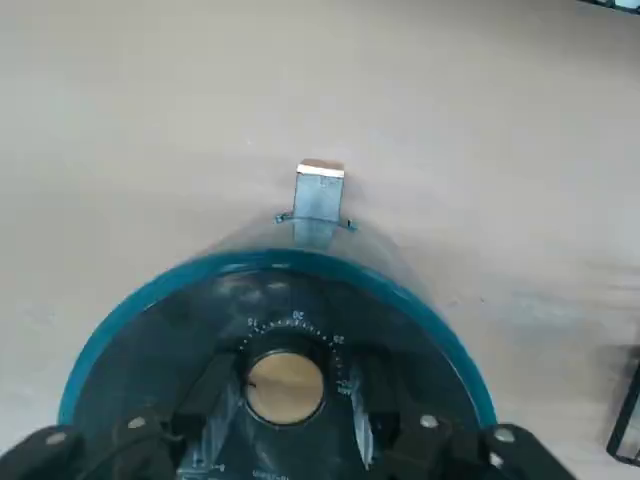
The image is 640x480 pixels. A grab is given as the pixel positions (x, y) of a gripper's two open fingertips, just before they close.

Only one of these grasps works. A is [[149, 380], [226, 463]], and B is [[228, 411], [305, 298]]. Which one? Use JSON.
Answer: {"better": "B", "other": "misses"}

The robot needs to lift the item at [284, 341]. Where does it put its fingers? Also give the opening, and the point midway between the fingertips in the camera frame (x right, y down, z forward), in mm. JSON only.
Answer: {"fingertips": [[221, 349], [353, 388]], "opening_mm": 59, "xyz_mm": [-15, 53, 166]}

